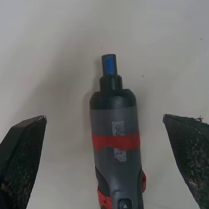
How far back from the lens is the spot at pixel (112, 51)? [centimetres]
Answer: The spot at pixel (112, 51) sits about 13.0 cm away.
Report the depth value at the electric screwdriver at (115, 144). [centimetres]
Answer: About 11.2 cm from the camera.
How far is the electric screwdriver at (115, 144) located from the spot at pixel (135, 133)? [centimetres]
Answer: I'd say 1.5 cm.
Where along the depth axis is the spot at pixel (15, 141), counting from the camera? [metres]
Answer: 0.063 m or so.
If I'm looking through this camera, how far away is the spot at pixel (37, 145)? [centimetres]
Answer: The camera is 8.3 cm from the spot at pixel (37, 145).
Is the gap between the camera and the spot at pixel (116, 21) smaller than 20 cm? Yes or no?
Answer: Yes.
